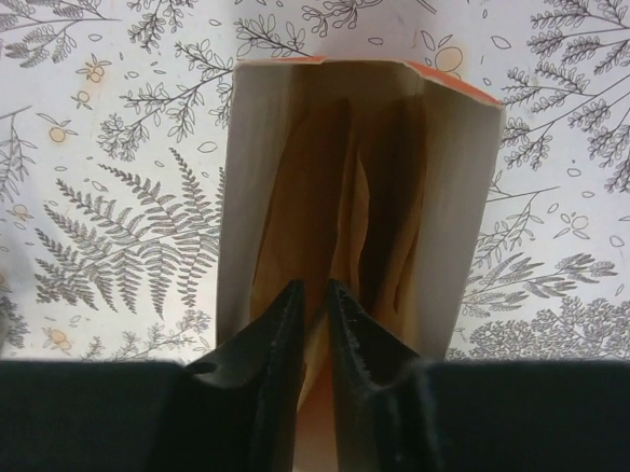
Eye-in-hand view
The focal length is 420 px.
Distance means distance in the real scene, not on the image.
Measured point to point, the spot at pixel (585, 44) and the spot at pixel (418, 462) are 22.3 cm apart.
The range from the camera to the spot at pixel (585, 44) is 19.2 cm.
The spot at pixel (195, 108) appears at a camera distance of 21.8 cm.
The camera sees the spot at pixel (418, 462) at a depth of 3.5 cm.
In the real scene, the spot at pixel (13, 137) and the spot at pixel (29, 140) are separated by 0.9 cm, point to point.
